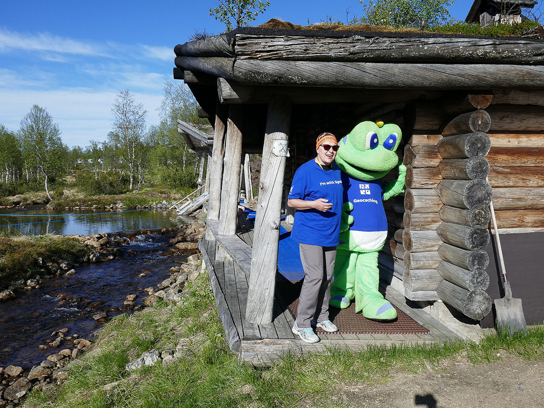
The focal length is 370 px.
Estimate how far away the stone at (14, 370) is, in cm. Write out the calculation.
Endpoints: (4, 369), (22, 372)
Real size ≈ 29.5 cm
Size in the image = √((22 - 4)² + (372 - 369)²) = 18 px
Distance = focal length × real size / size in the image = 370 × 29.5 / 18 = 606.4 cm
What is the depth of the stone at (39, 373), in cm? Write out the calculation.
Endpoints: (27, 376), (51, 370)
Real size ≈ 38.3 cm
Size in the image = √((51 - 27)² + (376 - 370)²) = 25 px
Distance = focal length × real size / size in the image = 370 × 38.3 / 25 = 566.8 cm
